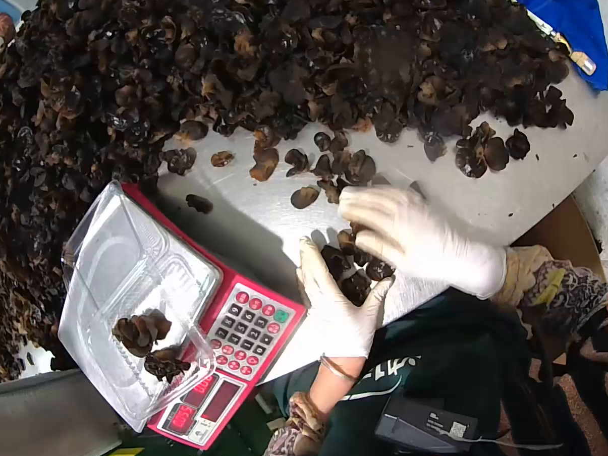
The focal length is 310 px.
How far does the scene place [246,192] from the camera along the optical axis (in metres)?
0.426

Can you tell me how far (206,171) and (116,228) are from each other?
0.523 feet

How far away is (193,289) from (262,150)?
0.686 feet

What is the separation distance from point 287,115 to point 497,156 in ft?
0.941

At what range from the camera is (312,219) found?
0.400m

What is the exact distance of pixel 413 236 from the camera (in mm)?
292

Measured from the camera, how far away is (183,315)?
315 mm

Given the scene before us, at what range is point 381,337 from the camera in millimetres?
406

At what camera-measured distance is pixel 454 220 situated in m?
0.353

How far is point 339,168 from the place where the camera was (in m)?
0.383

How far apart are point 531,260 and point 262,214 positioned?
0.342m

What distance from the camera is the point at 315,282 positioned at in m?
0.351

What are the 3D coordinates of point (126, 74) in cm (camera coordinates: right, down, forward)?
(-26.3, -22.4, 36.1)

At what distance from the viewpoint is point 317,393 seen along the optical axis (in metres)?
0.330

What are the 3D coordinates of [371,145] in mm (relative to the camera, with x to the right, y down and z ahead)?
(88, -106, 383)

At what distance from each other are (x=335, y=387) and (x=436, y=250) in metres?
0.192

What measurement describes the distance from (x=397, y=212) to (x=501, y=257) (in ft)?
0.413

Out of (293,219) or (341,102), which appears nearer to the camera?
(341,102)

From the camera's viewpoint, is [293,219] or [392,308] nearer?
[392,308]

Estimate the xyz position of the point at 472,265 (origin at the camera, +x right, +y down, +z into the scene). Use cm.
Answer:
(17.4, 4.1, 28.5)
